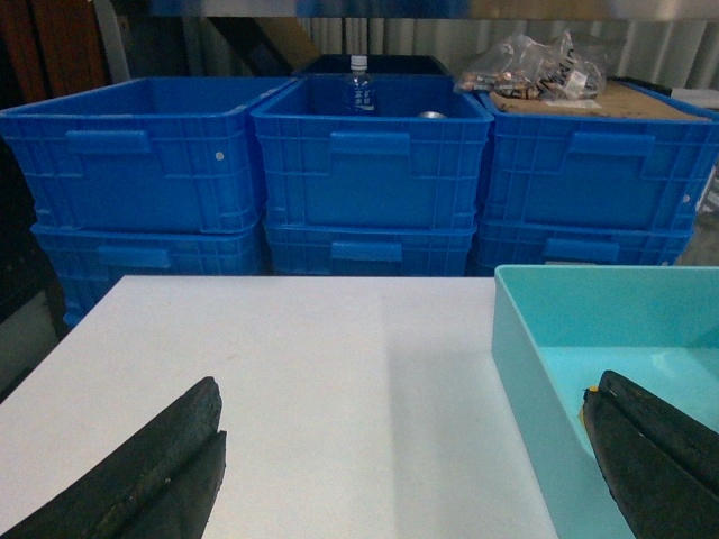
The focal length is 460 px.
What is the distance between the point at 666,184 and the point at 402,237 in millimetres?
375

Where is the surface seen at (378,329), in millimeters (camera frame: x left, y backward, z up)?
(-9, -531, -56)

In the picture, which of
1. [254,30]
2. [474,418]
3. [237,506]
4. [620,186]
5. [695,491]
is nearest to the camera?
[695,491]

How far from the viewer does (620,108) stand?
2.403ft

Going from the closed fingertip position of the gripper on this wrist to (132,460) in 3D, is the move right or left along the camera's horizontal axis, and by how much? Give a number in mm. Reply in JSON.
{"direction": "left", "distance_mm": 47}

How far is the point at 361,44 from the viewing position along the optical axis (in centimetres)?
192.1

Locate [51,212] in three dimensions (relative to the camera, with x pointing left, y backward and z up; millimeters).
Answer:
(438, -620, 95)

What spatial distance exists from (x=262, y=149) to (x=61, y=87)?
1.703 ft

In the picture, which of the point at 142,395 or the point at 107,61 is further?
the point at 107,61

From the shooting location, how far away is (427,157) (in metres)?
0.599

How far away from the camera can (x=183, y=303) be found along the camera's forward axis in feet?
1.889

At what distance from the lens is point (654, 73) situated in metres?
2.004

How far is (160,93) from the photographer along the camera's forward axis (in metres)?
0.902

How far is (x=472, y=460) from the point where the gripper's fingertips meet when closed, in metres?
0.310

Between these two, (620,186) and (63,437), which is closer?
(63,437)

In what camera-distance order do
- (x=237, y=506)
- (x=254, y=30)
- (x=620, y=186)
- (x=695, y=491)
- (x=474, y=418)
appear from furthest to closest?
1. (x=254, y=30)
2. (x=620, y=186)
3. (x=474, y=418)
4. (x=237, y=506)
5. (x=695, y=491)

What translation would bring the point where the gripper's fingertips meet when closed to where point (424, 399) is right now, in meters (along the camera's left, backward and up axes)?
(-0.043, -0.335, -0.090)

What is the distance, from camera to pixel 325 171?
2.017 feet

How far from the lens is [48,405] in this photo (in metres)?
0.425

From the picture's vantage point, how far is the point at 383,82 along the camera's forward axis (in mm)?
927

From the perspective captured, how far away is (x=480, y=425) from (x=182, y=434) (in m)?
0.365

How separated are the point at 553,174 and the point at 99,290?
682 millimetres

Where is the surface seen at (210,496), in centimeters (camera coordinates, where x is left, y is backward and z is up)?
(3.4, -9.8, -4.7)

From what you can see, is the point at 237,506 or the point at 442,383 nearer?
the point at 237,506

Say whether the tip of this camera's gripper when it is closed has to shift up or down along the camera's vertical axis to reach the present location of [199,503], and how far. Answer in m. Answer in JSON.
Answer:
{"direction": "down", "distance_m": 0.022}

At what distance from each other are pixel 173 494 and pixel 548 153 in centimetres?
65.0

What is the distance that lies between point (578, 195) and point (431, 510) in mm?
500
